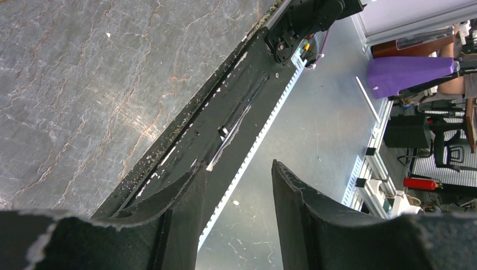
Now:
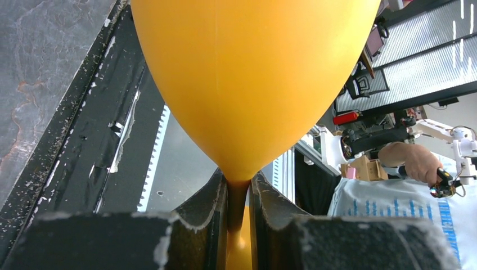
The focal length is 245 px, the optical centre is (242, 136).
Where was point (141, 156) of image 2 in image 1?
[232, 164]
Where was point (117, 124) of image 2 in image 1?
[224, 129]
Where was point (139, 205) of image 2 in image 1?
[217, 207]
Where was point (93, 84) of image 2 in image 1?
[218, 89]
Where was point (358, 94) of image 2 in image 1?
[445, 164]
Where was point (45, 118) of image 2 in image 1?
[177, 109]
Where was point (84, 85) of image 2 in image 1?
[210, 88]
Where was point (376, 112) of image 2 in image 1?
[462, 191]
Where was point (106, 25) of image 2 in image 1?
[242, 40]
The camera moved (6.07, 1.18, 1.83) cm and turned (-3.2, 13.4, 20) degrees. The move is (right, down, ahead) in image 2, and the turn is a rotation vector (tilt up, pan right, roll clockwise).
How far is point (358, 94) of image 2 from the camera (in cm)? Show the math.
Same point in image 1: (445, 164)
Lens distortion: small
With the camera's turn undone = (445, 164) rotated by (3.2, -13.4, -20) degrees = (360, 95)
Disparity in x = 360 - 358 = 2 px, too small to triangulate
Depth by eye: about 383.7 cm
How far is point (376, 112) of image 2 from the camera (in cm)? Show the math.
Same point in image 1: (462, 191)
Lens distortion: small
With the camera's turn undone = (462, 191) rotated by (3.2, -13.4, -20) degrees = (378, 113)
Disparity in x = 378 - 376 = 2 px, too small to triangulate
Depth by eye: about 377.2 cm
